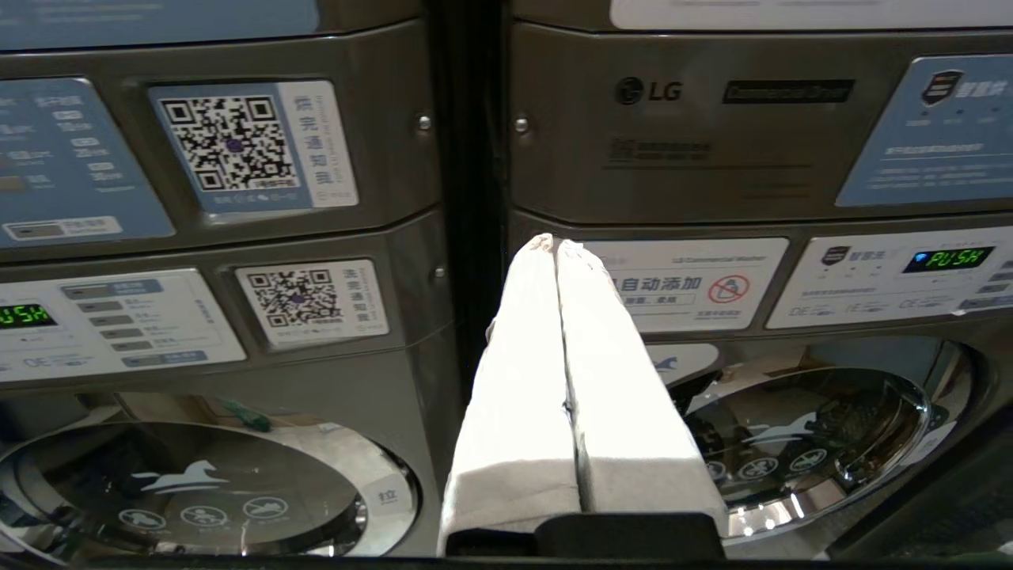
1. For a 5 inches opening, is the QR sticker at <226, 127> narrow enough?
Yep.
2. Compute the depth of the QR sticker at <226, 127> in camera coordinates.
11.6 inches or so.
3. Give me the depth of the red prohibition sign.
Looks like 16.8 inches.
